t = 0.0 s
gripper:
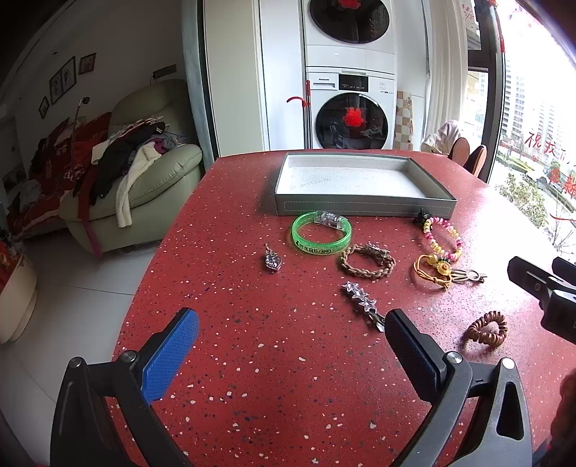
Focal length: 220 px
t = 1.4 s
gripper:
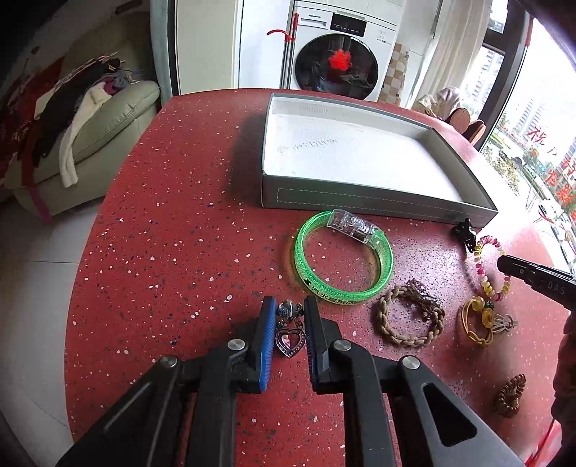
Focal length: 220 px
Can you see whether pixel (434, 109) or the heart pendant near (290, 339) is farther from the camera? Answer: pixel (434, 109)
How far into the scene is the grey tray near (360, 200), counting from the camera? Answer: 177 mm
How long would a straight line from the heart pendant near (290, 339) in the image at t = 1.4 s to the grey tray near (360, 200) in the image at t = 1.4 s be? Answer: 123 mm
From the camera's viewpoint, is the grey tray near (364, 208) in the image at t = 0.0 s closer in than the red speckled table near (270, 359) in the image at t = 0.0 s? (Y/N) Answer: N
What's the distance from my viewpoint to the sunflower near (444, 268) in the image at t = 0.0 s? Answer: 207 mm
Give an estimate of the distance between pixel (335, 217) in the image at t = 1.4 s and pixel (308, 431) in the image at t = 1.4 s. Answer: 153 mm
